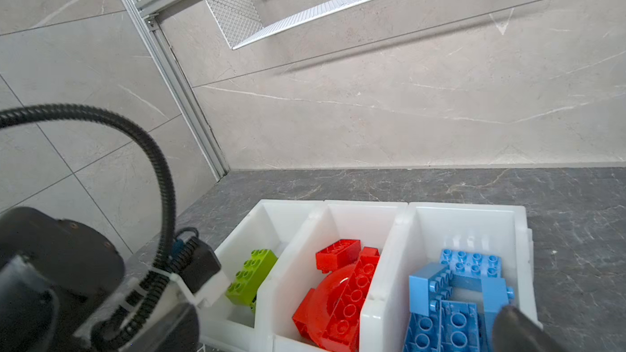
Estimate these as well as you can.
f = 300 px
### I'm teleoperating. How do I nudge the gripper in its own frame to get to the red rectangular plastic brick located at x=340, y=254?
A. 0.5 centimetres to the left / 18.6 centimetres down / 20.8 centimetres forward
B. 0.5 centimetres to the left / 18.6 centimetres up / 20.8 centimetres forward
A

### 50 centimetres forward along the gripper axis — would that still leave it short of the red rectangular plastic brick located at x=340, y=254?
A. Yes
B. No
B

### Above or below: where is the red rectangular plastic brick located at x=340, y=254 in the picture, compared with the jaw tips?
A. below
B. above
B

